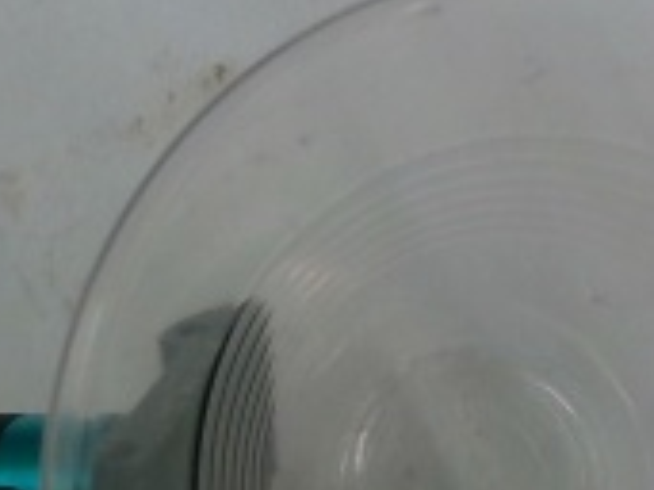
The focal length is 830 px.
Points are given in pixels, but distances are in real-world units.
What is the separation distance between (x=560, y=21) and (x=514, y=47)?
1.1cm

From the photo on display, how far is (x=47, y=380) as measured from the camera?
0.148m

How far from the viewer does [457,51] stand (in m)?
0.164

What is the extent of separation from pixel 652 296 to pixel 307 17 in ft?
0.279

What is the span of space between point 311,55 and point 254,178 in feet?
0.098

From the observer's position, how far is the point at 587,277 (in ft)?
0.487

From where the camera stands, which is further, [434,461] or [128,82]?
[128,82]

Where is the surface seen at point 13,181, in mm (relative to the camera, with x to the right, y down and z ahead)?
(-56, -11, 161)

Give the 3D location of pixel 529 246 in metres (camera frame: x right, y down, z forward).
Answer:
(0.038, 0.000, 0.151)

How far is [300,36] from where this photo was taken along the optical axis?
166 millimetres

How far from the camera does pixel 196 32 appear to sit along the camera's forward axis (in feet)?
0.551

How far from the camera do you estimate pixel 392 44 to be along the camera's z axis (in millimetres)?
166

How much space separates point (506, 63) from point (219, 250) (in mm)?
67

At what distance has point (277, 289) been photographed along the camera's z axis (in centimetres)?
14.2

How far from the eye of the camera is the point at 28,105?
16.5 centimetres
